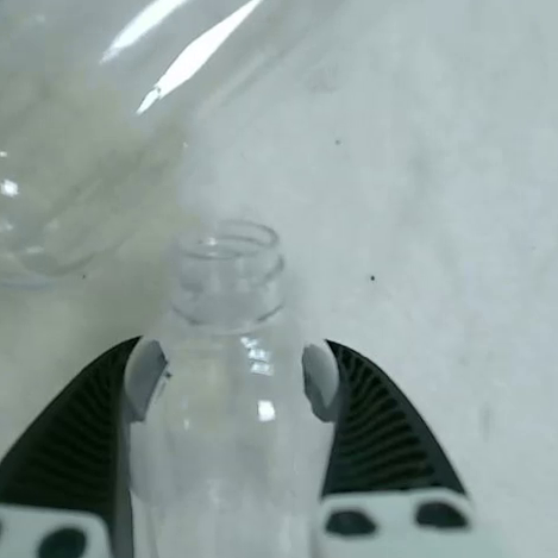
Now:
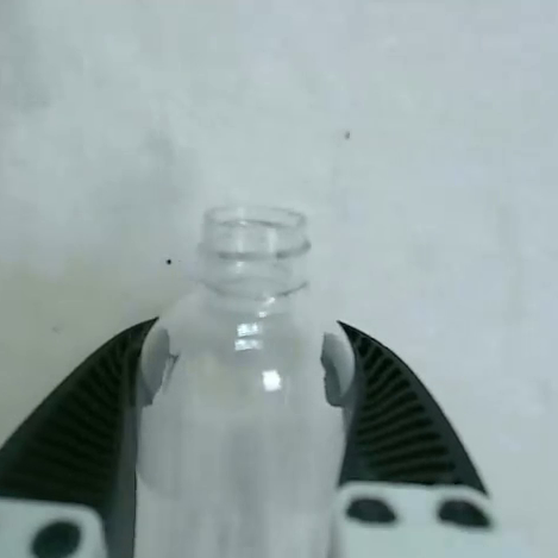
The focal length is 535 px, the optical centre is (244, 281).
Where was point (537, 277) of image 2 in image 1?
out of view
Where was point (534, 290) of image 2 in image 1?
out of view
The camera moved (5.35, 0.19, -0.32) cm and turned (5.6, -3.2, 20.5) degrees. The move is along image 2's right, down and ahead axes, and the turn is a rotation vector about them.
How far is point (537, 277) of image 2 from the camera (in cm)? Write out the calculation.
In image 1: out of view, so can't triangulate
Depth ≈ 14.3 cm
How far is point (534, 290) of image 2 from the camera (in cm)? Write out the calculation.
In image 1: out of view, so can't triangulate
Depth ≈ 14.3 cm
